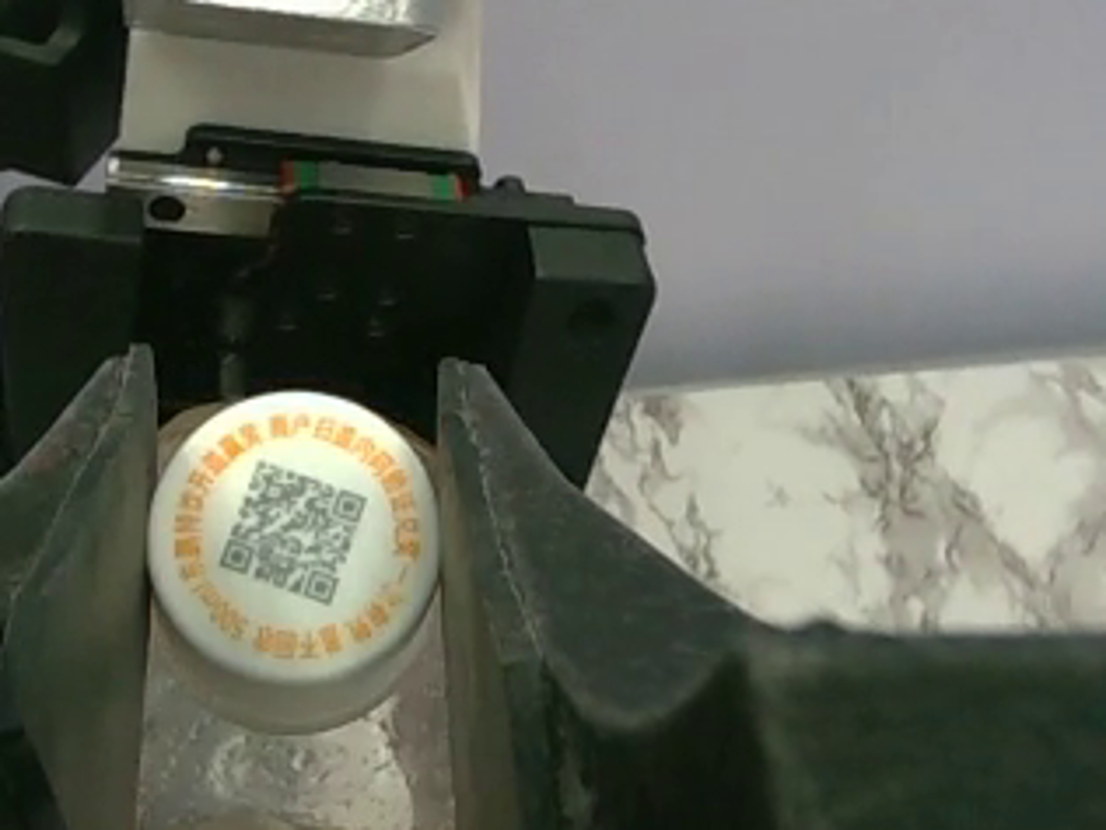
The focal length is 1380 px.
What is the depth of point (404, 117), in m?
0.224
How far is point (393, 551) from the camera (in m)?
0.124
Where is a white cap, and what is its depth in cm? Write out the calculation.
Pixel: (292, 520)
Endpoints: (294, 393), (294, 730)
Span in pixels = 730 - 393 = 337 px
Real span ≈ 3.0 cm
Distance from the camera = focal length * real span / span in pixels = 1380 * 3.0 / 337 = 12.3 cm
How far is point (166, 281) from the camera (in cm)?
23.1
